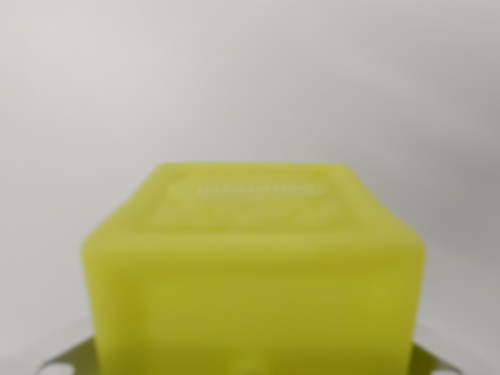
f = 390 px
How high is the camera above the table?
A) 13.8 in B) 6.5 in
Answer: A
